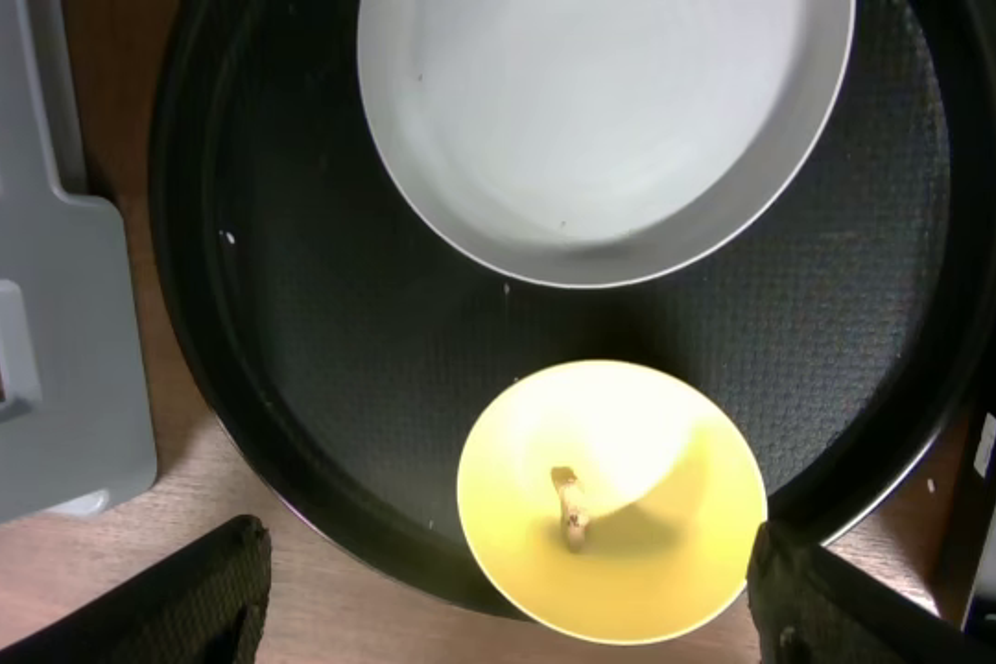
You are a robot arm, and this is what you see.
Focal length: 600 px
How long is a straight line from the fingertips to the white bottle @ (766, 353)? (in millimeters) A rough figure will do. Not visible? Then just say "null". null
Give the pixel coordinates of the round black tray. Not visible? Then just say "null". (917, 332)
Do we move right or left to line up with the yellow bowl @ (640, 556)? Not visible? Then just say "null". right
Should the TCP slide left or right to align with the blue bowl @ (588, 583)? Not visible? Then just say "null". null
